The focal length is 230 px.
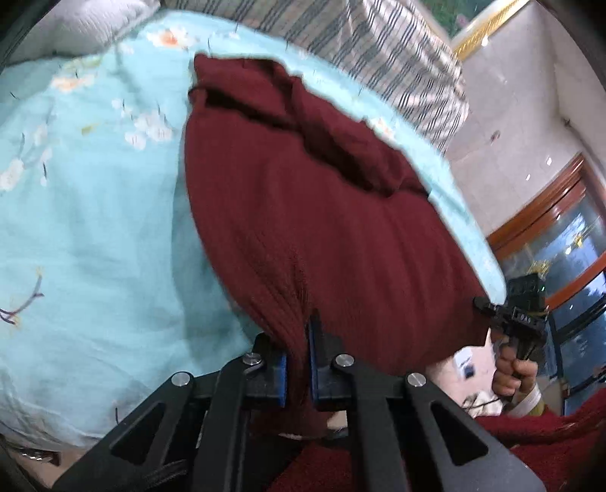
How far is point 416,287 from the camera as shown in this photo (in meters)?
0.23

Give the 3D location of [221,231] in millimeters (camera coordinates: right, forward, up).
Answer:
(-42, 124, 13)

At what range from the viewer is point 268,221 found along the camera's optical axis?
143 mm

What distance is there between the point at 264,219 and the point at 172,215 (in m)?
0.06

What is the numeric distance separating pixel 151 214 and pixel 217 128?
0.11 meters

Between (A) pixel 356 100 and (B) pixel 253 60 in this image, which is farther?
(A) pixel 356 100

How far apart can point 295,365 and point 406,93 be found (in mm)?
919

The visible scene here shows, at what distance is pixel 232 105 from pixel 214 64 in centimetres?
13.3

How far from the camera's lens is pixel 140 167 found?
13.2cm

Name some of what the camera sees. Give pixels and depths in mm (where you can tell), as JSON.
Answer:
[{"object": "dark red knit garment", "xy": [322, 212], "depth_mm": 192}, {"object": "light blue flowered bedsheet", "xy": [94, 227]}, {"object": "wood-framed glass door", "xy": [560, 242]}, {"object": "plaid quilt", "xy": [379, 56]}]

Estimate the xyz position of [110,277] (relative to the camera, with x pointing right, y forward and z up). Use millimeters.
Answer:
(-99, 93, -12)

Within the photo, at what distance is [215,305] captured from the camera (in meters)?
0.12

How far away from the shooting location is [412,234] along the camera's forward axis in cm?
29.1

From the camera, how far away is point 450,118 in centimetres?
75.8

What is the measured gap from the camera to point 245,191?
15.2 centimetres

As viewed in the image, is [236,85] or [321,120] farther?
[321,120]

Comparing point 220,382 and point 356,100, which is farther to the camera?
point 356,100

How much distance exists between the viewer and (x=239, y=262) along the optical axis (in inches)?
4.61
